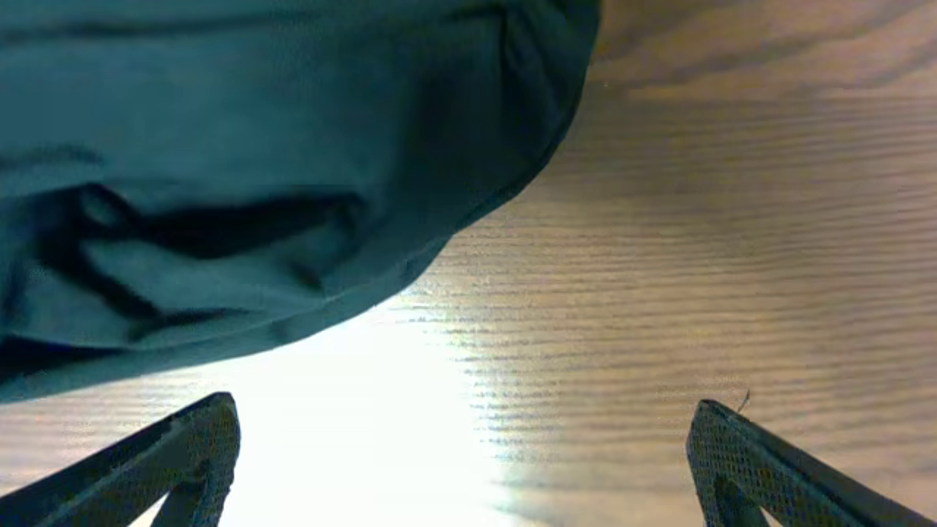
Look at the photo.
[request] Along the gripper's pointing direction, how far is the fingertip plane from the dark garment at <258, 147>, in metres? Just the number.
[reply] 0.114
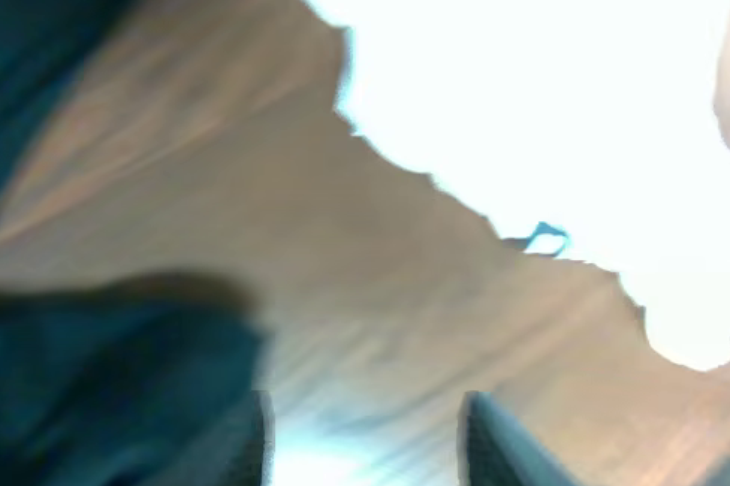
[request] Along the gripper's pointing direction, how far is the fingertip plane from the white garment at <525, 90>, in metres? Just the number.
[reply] 0.290
